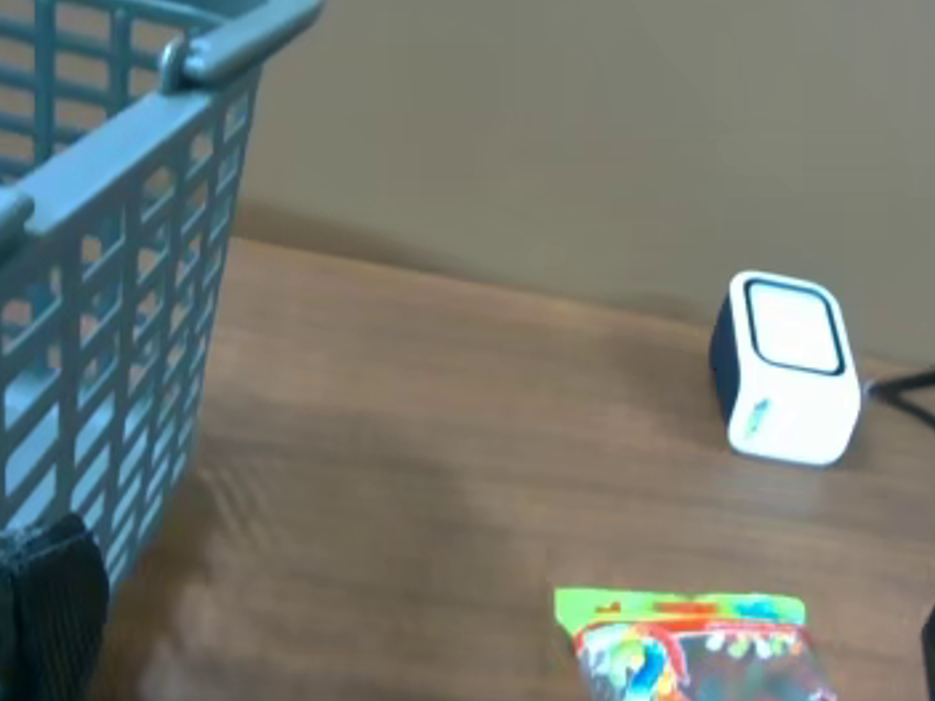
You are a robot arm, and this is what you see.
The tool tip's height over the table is 30 centimeters.
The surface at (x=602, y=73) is 20 centimeters above the table.
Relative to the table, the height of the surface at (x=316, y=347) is 0 centimeters.
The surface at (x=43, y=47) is 22 centimeters above the table.
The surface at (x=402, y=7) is 22 centimeters above the table.
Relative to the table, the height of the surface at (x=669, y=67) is 21 centimeters.
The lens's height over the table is 37 centimeters.
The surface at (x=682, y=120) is 18 centimeters above the table.
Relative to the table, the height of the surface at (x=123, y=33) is 23 centimeters.
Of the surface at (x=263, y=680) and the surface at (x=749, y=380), the surface at (x=749, y=380) is higher.
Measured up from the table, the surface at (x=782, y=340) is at 7 centimeters.
